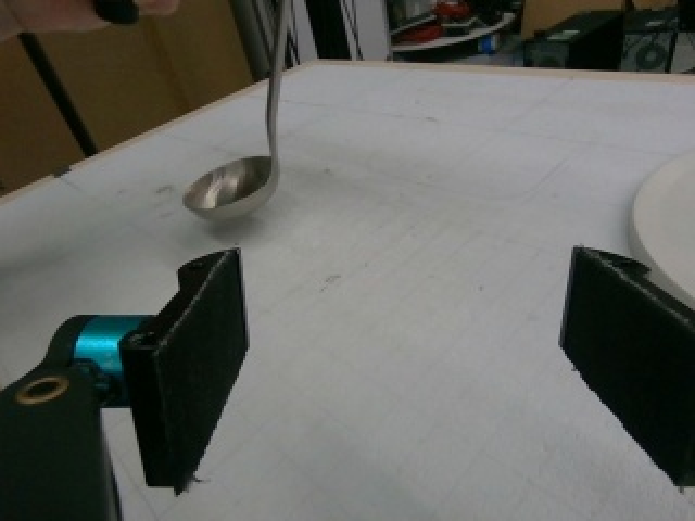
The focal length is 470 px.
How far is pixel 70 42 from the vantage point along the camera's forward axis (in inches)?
67.52

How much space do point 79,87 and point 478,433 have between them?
2.038 m

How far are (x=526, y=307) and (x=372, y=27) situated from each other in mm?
2482

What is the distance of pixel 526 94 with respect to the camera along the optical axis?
1.433 feet

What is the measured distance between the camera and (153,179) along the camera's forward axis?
0.462 meters

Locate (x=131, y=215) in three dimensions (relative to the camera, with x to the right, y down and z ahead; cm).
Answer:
(-18.4, -3.8, 40.5)

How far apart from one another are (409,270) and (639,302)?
189 mm

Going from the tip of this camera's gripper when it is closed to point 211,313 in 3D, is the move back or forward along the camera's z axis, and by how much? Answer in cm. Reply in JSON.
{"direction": "back", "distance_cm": 2.8}

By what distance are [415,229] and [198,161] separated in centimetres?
27.5

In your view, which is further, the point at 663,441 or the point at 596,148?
the point at 596,148

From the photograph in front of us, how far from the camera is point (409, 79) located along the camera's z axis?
0.549 metres

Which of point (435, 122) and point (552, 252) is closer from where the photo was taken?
point (552, 252)

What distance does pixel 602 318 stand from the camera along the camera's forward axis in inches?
3.41

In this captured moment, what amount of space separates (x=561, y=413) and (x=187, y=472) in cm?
15.1

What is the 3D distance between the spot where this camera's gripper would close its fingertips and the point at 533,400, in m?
0.106

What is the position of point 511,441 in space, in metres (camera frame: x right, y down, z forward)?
(0.060, 0.067, 0.172)

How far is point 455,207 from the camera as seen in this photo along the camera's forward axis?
307 millimetres

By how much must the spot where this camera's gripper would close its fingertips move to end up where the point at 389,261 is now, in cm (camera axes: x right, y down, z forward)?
(1.4, -0.6, 16.2)

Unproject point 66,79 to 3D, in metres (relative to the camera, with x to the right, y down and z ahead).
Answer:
(-1.027, -0.664, 1.731)

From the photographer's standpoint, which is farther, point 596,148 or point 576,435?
point 596,148

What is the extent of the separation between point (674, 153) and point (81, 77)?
199.3 cm

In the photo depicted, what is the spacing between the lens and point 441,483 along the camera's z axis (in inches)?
6.52

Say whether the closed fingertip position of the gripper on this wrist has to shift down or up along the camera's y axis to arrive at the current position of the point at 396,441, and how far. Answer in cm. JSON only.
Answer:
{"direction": "down", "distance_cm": 6.4}

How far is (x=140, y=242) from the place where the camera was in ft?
1.189

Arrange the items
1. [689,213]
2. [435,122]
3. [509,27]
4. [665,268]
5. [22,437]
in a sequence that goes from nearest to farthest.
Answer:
[22,437], [665,268], [689,213], [435,122], [509,27]

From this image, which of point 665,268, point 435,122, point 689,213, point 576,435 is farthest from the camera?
point 435,122

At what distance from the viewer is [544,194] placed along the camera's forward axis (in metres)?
0.296
